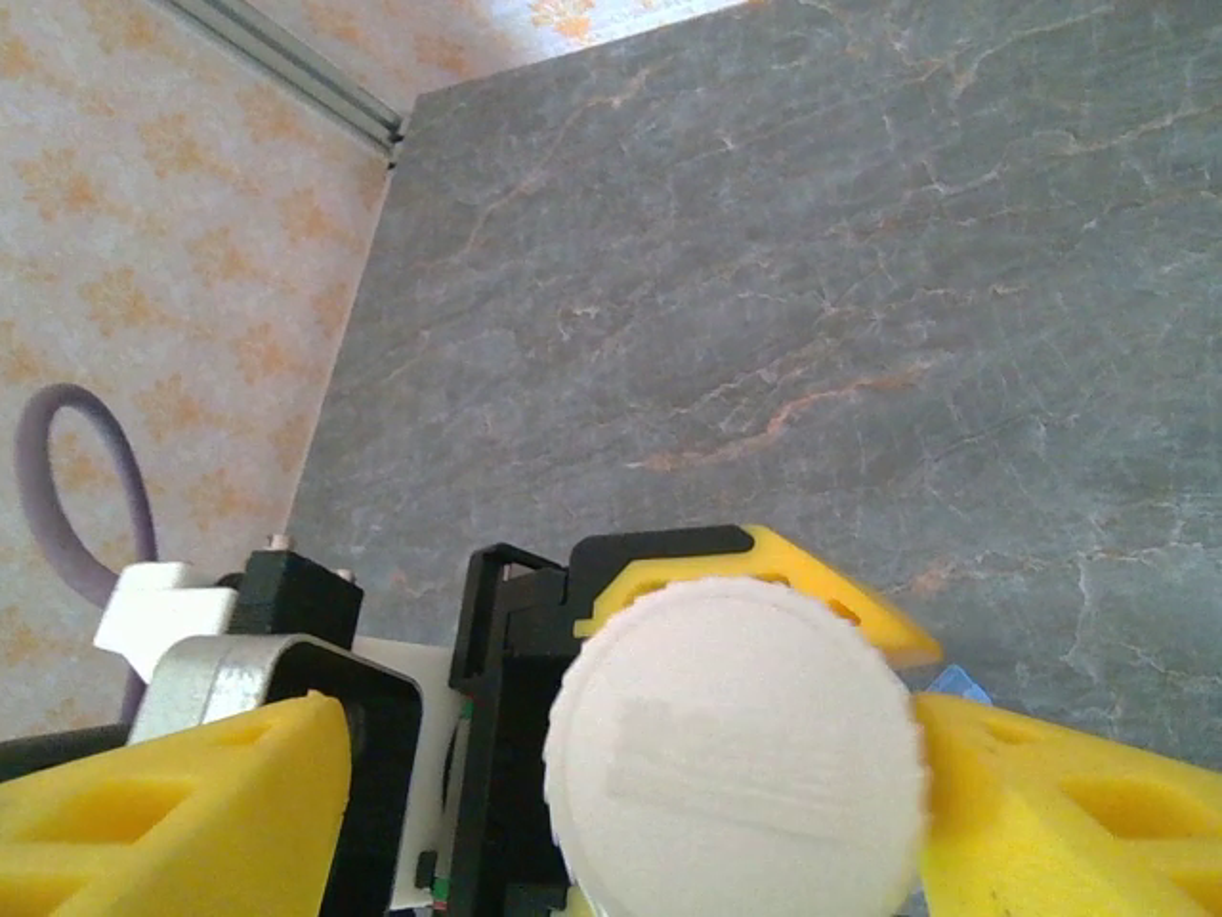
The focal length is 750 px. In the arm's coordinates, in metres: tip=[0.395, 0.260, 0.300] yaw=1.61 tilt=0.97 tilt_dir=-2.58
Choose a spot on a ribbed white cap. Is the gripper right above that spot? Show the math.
Ribbed white cap: at (736, 749)
Spot straight below the gripper: (621, 733)
Offset right in the image ≈ 0.021 m
Offset up in the image ≈ -0.001 m
Image right, in the arm's axes = (cos(yaw), sin(yaw)) = (cos(1.61), sin(1.61)) = (-0.039, 0.999)
Image up, in the arm's axes = (-sin(yaw), cos(yaw)) = (-0.999, -0.039)
Move = offset right × image right + offset up × image up = 0.021 × (-0.039, 0.999) + (-0.001) × (-0.999, -0.039) = (0.000, 0.021) m
Target = tip + move = (0.395, 0.260) + (0.000, 0.021) = (0.395, 0.281) m
Distance to move = √(0.000² + 0.021²) = 0.021 m
Lined up (within 0.02 m)? 0.021 ≥ 0.02, so no
